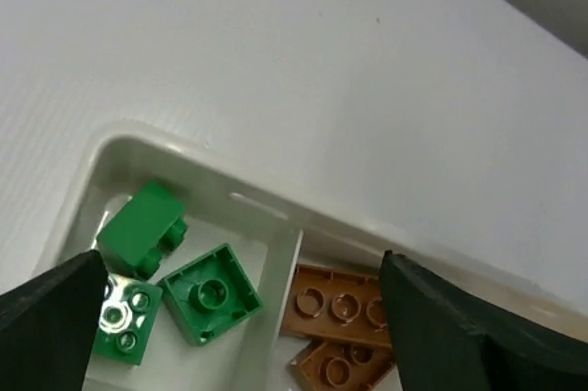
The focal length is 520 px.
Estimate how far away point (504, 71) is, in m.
0.349
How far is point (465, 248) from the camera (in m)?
0.298
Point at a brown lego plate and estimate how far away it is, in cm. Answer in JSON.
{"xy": [336, 373], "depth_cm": 23.9}
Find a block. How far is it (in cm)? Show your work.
Position in the image: (131, 300)
Endpoints: (115, 358), (137, 280)
Apparent size = √((137 - 115)² + (358 - 280)²) = 81 px
True size ≈ 3.1 cm
Depth = focal length · true size / apparent size = 520 · 3.1 / 81 = 19.9 cm
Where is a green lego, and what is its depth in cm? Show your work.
Position in the image: (210, 296)
Endpoints: (174, 316), (245, 276)
Apparent size = √((245 - 174)² + (316 - 276)²) = 81 px
True size ≈ 3.4 cm
Depth = focal length · true size / apparent size = 520 · 3.4 / 81 = 21.8 cm
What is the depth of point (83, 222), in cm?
18.7
